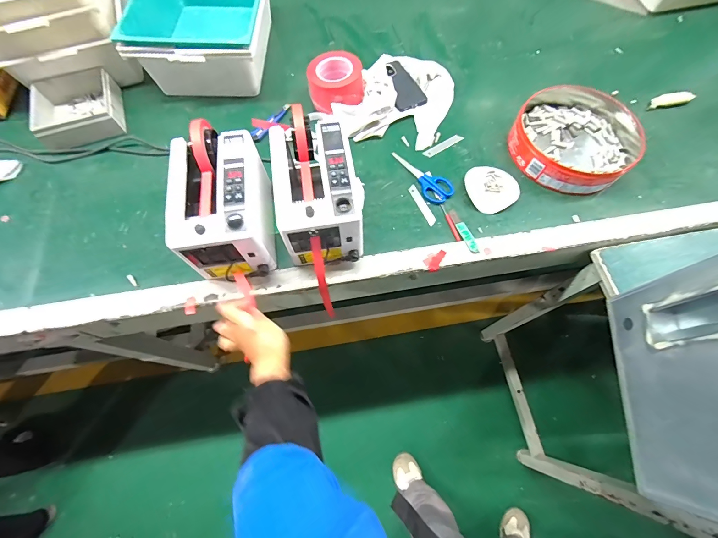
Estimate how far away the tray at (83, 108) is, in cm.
72.9
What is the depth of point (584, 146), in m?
0.68
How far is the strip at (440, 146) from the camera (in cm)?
72.7
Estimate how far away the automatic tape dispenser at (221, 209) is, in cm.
55.7
